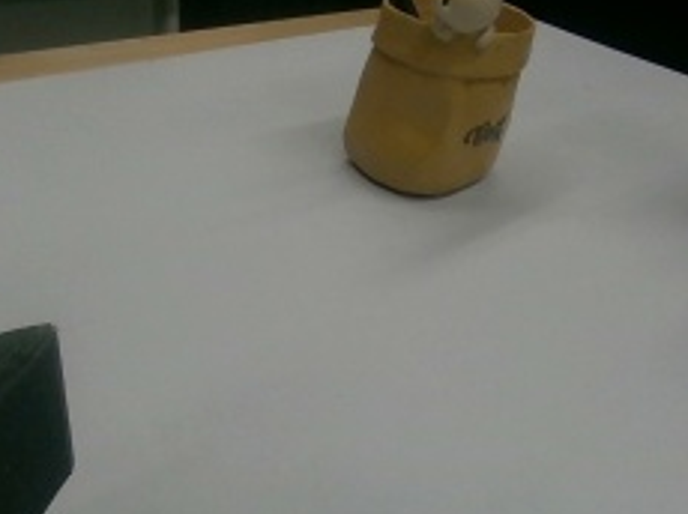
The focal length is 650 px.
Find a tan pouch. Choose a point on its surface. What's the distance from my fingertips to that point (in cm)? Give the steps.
Where the fingertips would meet: pixel (376, 360), depth ≈ 11.4 cm
Tan pouch: pixel (429, 121), depth ≈ 29.5 cm
Forward = object depth - fingertip depth = 29.5 - 11.4 = 18.1 cm
Right of the fingertips ≈ 4.0 cm
Down from the fingertips ≈ -9.7 cm
Total distance = √(forward² + right² + down²) = √(18.1² + 4.0² + (-9.7)²) = 20.9 cm
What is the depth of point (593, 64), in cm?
53.3
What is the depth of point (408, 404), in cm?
21.2
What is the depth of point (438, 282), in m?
0.268
